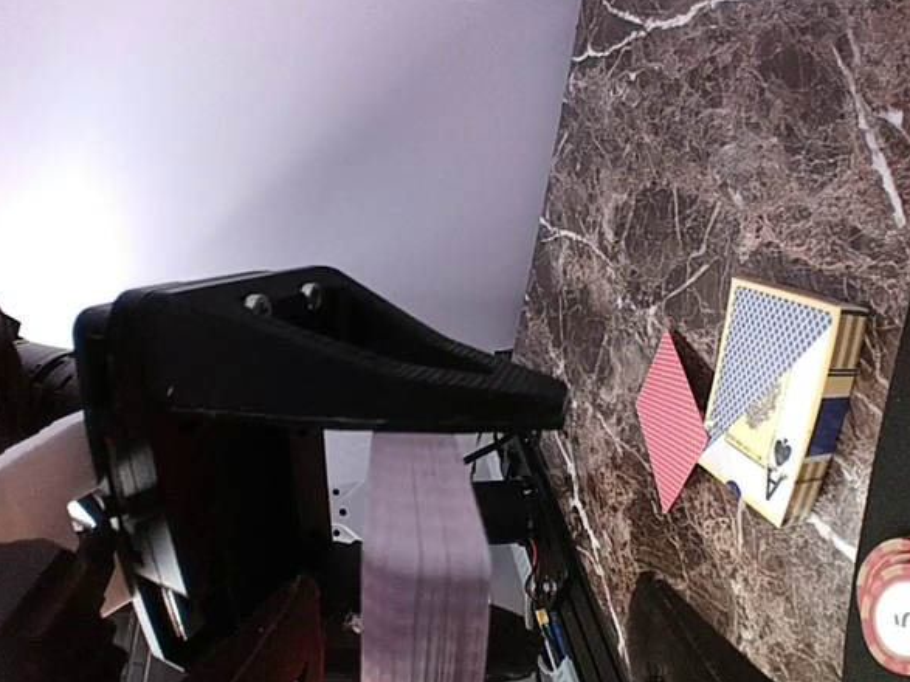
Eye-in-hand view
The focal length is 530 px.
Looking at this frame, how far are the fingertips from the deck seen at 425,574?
The distance from the fingertips to the deck seen at 425,574 is 4.6 cm.
